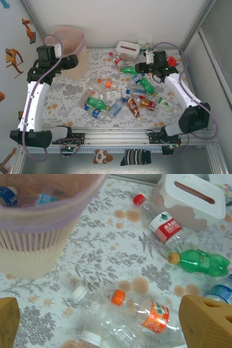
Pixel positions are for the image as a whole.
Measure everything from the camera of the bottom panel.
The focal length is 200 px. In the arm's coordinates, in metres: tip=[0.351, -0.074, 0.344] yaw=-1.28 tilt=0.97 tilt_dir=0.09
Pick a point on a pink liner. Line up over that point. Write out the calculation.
Pink liner: at (11, 212)
Going straight down, the gripper lands at: (51, 332)
Gap right in the picture: about -0.055 m
Gap up in the picture: about 0.068 m
Picture right, in the arm's axes = (cos(yaw), sin(yaw)) = (cos(-1.28), sin(-1.28)) = (0.287, -0.958)
Picture up, in the arm's axes = (-sin(yaw), cos(yaw)) = (0.958, 0.287)
Move = gap right * picture right + gap up * picture up = -0.055 * (0.287, -0.958) + 0.068 * (0.958, 0.287) = (0.049, 0.072) m
New position = tip + move = (0.351, -0.074) + (0.049, 0.072) = (0.400, -0.002) m
Length of the move = sqrt(0.049^2 + 0.072^2) = 0.087 m
Lined up already (within 0.02 m)? 0.087 >= 0.02, so no
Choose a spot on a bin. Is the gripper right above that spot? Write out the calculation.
Bin: at (1, 247)
Going straight down, the gripper lands at: (51, 332)
Gap right in the picture: about -0.077 m
Gap up in the picture: about 0.081 m
Picture right, in the arm's axes = (cos(yaw), sin(yaw)) = (cos(-1.28), sin(-1.28)) = (0.287, -0.958)
Picture up, in the arm's axes = (-sin(yaw), cos(yaw)) = (0.958, 0.287)
Move = gap right * picture right + gap up * picture up = -0.077 * (0.287, -0.958) + 0.081 * (0.958, 0.287) = (0.055, 0.097) m
New position = tip + move = (0.351, -0.074) + (0.055, 0.097) = (0.406, 0.023) m
Length of the move = sqrt(0.055^2 + 0.097^2) = 0.112 m
Lined up (within 0.02 m)? 0.112 >= 0.02, so no
